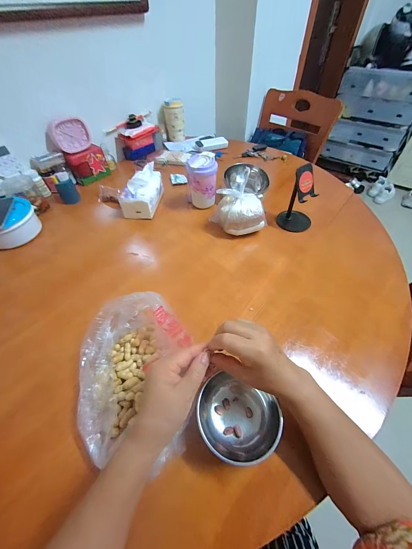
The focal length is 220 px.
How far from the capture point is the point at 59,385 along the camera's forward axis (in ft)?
1.251

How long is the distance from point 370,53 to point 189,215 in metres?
2.414

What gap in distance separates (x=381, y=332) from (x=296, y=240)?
28.3 centimetres

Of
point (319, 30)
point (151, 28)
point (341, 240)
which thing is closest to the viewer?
point (341, 240)

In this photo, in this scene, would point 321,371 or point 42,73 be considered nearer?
point 321,371

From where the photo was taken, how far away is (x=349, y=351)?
1.370ft

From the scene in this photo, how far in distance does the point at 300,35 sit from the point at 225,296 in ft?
5.286

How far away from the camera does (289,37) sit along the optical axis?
112.8 centimetres

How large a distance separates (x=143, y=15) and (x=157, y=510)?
1.411 metres

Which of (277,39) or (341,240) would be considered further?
(277,39)

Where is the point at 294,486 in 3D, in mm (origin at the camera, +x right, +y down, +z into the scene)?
(119, 284, 293)

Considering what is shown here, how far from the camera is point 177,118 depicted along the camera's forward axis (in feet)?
3.287

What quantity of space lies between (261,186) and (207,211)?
0.625ft

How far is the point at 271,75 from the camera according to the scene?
1.166m

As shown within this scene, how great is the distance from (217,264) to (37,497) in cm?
49.3

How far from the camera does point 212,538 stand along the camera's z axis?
27.1cm

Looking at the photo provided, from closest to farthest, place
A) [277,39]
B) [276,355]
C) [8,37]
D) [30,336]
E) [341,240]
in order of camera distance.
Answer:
1. [276,355]
2. [30,336]
3. [341,240]
4. [8,37]
5. [277,39]

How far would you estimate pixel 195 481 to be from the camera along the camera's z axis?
302 millimetres

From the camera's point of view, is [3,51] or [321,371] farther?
[3,51]

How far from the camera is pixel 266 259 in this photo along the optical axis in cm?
55.8

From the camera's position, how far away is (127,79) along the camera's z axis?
3.237 ft

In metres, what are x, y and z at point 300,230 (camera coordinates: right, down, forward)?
(0.271, -0.126, 0.627)

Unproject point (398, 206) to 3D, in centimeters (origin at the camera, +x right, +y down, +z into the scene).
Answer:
(162.7, -57.3, 184.5)
